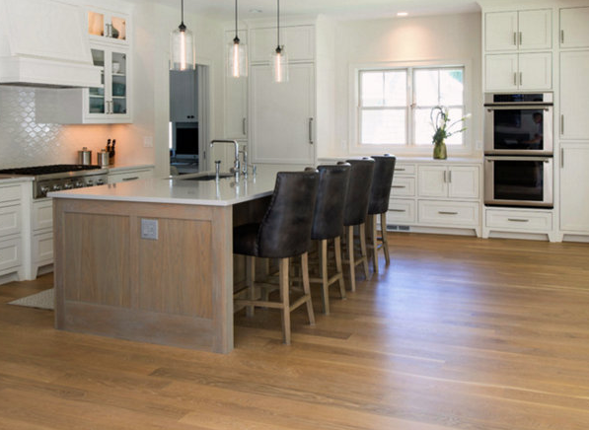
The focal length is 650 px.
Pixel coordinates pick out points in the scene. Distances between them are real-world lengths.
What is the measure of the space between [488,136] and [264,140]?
8.80ft

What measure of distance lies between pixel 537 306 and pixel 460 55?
4063 millimetres

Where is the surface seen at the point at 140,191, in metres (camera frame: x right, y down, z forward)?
(-0.91, -0.14, 3.89)

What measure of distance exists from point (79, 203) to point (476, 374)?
2375 millimetres

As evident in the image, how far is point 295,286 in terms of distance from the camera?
4.87 meters

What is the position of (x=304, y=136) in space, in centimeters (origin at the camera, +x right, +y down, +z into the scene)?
(12, -94, 785)

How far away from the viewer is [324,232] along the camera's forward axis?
13.8 feet

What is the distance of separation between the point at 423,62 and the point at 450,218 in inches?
76.4

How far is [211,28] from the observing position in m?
7.79

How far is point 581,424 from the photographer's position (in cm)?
264

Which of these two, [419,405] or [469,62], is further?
[469,62]

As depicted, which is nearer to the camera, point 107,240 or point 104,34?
point 107,240

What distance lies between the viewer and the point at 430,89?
309 inches

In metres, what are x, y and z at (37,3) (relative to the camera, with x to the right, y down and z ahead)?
(-2.23, -1.84, 5.70)

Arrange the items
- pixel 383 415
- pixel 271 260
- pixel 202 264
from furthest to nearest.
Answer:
pixel 271 260, pixel 202 264, pixel 383 415

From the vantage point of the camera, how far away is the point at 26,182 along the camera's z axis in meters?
5.28

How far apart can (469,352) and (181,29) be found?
103 inches

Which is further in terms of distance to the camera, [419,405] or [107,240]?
[107,240]

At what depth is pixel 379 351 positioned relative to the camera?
355 centimetres

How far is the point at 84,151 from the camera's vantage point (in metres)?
6.58

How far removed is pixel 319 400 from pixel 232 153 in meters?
5.74

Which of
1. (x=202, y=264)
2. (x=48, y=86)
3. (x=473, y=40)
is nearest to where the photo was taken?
(x=202, y=264)

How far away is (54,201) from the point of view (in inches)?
155
